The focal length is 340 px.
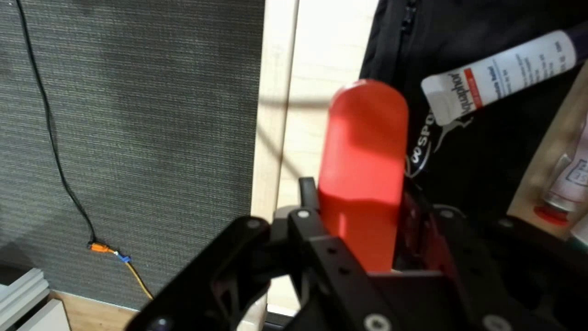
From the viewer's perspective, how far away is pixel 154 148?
108.6cm

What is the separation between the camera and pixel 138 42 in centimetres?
95.6

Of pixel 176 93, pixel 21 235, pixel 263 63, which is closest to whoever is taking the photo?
pixel 263 63

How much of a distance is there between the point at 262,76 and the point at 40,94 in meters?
1.197

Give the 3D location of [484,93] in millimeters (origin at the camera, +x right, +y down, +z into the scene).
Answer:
(93, -36, 166)

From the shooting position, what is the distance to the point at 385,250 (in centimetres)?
15.7

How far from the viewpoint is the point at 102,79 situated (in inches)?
40.25

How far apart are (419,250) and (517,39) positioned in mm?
114

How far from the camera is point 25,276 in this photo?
4.652ft

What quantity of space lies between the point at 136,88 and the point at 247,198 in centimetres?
47.5

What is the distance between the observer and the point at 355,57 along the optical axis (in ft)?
0.636

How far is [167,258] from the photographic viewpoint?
4.142 feet

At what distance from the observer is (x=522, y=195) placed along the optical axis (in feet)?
0.672

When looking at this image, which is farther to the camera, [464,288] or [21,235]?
[21,235]

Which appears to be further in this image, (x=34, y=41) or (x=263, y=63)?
(x=34, y=41)

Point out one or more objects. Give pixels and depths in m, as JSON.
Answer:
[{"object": "white tube", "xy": [500, 76], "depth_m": 0.160}, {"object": "block", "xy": [364, 151], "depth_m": 0.149}]

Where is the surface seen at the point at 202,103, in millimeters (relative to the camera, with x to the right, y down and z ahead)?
(-275, -185, 993)

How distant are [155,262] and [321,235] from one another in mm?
1333
